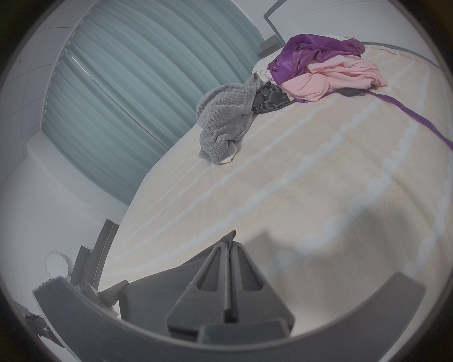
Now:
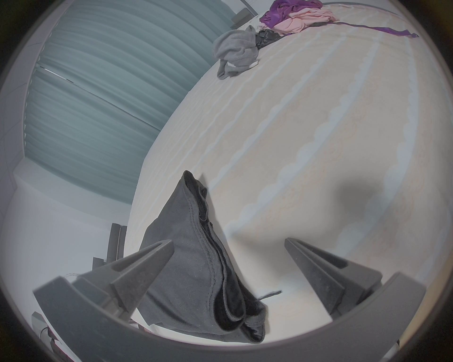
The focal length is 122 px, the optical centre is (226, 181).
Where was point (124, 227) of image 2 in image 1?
[117, 226]
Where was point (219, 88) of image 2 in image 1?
[195, 166]
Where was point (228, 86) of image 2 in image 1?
[196, 177]
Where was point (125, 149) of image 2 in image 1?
[133, 157]
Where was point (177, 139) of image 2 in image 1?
[154, 200]
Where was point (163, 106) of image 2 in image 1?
[175, 126]
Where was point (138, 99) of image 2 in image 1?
[151, 114]
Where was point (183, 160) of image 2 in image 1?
[143, 245]
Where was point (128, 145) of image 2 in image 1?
[136, 154]
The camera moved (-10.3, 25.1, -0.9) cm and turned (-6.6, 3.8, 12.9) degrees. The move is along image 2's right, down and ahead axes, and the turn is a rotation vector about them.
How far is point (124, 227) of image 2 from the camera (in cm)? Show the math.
Match in image 1: (117, 226)
Lens distortion: too large to triangulate
Depth by eye ~ 167.6 cm
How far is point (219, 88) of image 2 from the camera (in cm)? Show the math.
Match in image 1: (195, 166)
Lens distortion: too large to triangulate
Depth by eye ~ 35.2 cm
